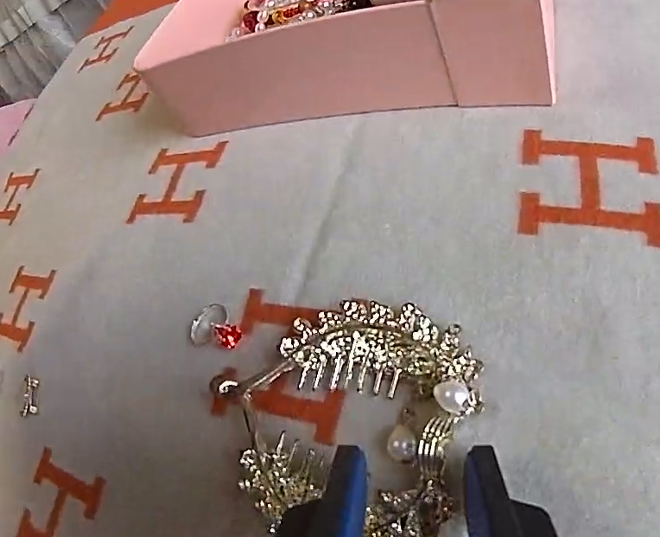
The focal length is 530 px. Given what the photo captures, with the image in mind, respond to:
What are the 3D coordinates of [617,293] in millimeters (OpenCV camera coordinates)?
(77, 6, 128)

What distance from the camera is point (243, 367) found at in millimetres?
165

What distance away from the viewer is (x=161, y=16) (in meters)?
0.365

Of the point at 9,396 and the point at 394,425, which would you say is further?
the point at 9,396

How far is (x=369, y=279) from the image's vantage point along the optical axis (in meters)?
0.163

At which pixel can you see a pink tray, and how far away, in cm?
(343, 74), 18.9 cm

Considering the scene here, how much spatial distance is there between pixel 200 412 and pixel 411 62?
0.138 m

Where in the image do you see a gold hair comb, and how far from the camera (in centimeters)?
(376, 354), 14.8 centimeters

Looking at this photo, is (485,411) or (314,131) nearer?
(485,411)

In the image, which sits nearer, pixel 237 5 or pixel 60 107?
pixel 237 5

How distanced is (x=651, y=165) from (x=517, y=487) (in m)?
0.108

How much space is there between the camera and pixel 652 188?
0.457ft

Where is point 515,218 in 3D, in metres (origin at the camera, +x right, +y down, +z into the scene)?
(0.056, -0.016, 0.153)

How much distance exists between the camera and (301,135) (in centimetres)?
21.2

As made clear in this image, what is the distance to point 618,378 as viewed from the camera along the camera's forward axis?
117 mm

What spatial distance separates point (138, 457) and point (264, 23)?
0.674ft

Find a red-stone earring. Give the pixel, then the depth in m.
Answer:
[219,331], 0.174 m

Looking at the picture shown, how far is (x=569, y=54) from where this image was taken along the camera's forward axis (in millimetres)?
181

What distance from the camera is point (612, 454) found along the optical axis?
0.108m
